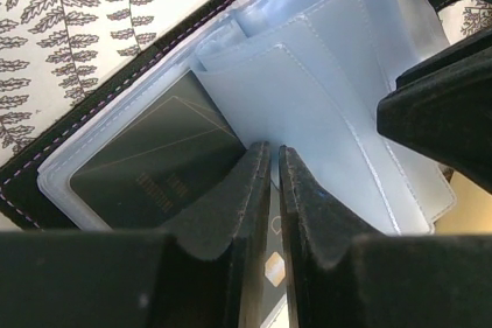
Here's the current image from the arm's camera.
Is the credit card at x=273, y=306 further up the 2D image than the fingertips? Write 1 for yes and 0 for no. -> 0.
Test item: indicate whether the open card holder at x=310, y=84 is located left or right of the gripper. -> My answer: right.
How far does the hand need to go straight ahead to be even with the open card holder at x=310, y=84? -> 2.1 cm forward.
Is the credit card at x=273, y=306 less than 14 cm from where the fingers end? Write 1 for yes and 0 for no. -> 1
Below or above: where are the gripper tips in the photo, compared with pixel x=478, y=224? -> The gripper tips appear above pixel x=478, y=224 in the photo.
